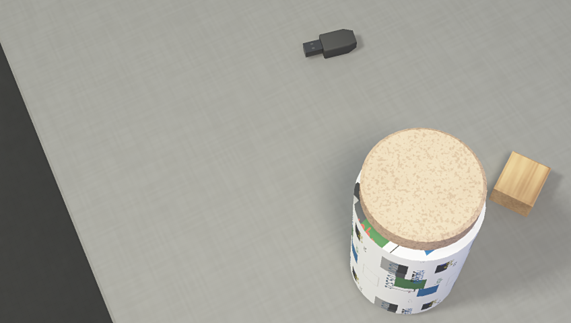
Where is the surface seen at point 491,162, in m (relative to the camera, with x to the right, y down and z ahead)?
(0.127, 0.001, 0.482)

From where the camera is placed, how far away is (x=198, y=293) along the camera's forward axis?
17.93 inches

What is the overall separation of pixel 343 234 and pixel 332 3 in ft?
0.565

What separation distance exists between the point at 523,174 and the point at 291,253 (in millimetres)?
144

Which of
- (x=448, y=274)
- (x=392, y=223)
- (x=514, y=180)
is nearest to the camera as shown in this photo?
(x=392, y=223)

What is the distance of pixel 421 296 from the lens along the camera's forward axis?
408 millimetres

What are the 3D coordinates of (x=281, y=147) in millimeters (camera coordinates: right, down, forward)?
(-2, -9, 495)

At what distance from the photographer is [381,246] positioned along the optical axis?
360 millimetres

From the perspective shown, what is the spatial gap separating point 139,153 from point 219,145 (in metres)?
0.052

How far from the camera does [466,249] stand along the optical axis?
1.209 feet

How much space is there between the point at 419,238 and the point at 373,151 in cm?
4.7

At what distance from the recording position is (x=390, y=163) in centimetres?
35.6

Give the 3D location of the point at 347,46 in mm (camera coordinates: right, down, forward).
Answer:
(41, -76, 515)

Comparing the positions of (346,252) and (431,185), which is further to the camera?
(346,252)

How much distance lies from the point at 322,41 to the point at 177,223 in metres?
0.154

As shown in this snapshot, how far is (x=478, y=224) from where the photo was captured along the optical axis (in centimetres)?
36.1

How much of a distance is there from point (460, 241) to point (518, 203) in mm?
114

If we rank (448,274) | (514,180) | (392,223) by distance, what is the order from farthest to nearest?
(514,180)
(448,274)
(392,223)

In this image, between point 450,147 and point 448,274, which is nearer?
point 450,147

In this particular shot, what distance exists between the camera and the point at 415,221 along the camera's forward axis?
343 mm

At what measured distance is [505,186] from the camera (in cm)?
45.5

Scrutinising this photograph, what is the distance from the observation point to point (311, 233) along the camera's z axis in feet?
1.536
